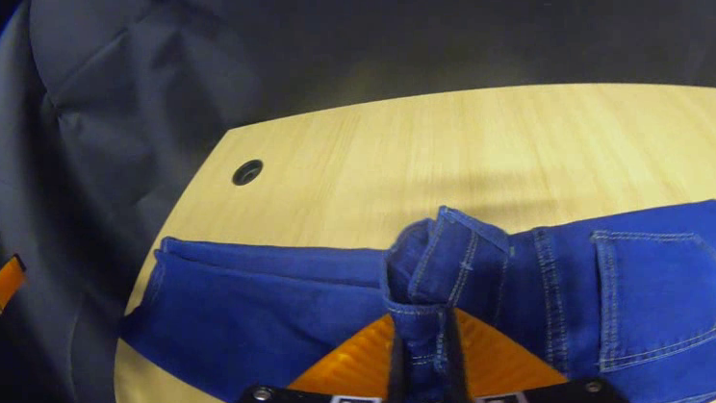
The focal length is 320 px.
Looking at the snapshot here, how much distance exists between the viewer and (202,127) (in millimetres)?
512

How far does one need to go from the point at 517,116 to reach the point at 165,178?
0.647m

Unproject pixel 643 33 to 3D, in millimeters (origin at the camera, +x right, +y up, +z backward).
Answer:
(363, 254, -210)

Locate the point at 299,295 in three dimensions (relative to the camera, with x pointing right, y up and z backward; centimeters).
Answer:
(-4.9, -8.5, -23.4)

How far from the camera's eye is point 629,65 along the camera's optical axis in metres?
0.266

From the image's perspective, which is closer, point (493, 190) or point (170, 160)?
point (493, 190)

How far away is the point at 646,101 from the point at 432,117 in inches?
12.87

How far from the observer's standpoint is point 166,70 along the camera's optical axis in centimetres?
40.6

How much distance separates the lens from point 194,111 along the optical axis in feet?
1.567

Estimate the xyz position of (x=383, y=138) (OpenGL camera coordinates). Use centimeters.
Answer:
(3.3, 9.4, -40.1)

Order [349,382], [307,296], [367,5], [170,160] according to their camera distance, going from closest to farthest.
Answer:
[349,382] < [307,296] < [367,5] < [170,160]

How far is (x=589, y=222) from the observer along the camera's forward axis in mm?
179

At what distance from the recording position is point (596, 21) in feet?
0.758

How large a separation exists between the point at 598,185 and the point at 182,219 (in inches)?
22.83

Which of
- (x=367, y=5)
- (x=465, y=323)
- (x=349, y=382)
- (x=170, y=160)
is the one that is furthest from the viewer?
(x=170, y=160)

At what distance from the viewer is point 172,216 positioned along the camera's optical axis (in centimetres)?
47.6

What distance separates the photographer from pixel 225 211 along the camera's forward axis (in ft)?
1.390

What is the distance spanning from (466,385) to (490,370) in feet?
0.039

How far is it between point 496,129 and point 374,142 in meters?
0.158

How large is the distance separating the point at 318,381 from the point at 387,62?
1.336ft

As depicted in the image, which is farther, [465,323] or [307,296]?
[307,296]

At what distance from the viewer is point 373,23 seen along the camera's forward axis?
0.322 metres

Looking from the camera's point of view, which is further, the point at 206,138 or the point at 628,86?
the point at 206,138
